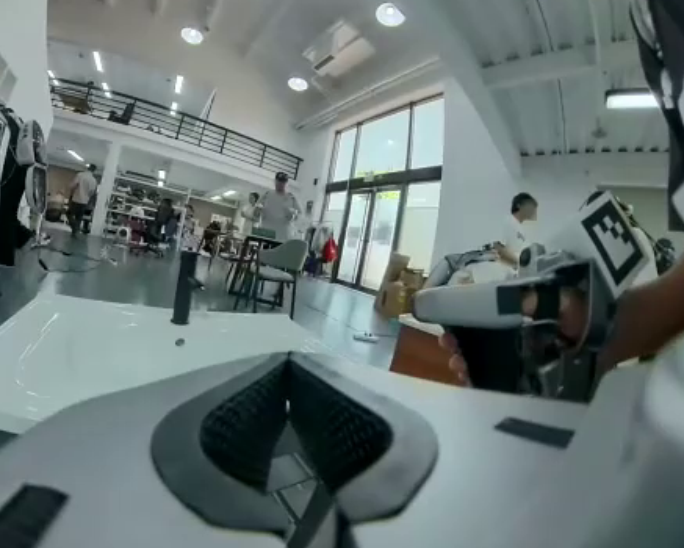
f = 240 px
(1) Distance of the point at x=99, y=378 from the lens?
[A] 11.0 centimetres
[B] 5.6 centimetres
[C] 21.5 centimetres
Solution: [C]
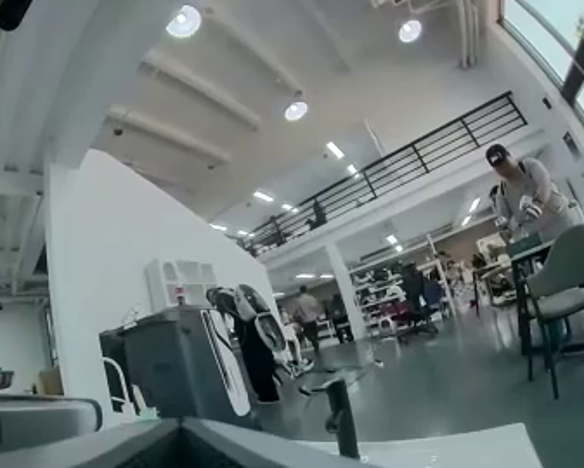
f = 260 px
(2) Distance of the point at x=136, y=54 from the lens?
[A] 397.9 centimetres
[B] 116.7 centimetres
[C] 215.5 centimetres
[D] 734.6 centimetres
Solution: [B]
